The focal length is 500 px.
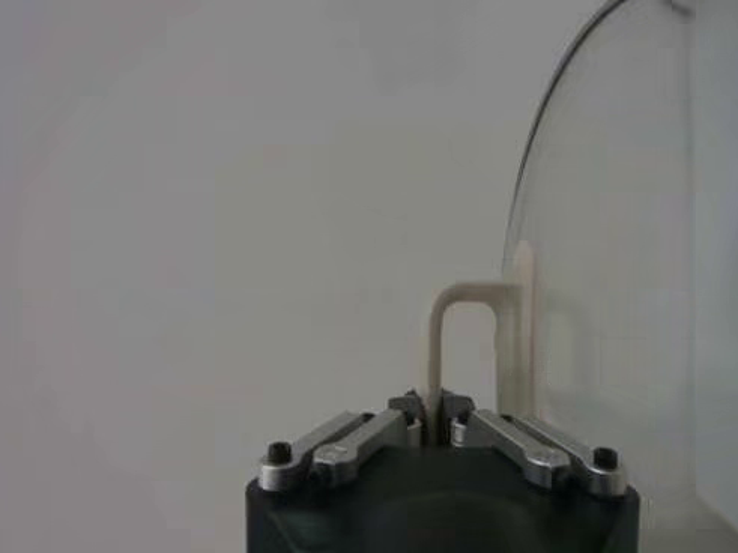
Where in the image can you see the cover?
[708,271]

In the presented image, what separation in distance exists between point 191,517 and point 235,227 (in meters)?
0.347

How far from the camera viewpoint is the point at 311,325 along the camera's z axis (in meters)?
0.591

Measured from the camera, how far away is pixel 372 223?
1.934 feet

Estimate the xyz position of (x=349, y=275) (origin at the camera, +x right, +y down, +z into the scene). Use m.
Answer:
(-0.022, -0.001, 0.589)

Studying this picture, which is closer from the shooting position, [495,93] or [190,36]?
[495,93]

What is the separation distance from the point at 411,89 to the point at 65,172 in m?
0.445

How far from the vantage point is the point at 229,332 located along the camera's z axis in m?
0.605

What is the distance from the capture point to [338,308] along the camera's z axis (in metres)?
0.588

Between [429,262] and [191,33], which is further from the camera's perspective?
[191,33]

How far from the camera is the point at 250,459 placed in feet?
1.931

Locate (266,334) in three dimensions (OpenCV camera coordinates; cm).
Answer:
(-12.0, 6.9, 59.8)

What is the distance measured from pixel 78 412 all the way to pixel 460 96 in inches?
23.57

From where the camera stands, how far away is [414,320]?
0.573m

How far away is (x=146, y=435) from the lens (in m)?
0.613

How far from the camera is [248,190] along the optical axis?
616 mm

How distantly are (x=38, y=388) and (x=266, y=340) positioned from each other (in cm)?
29.1
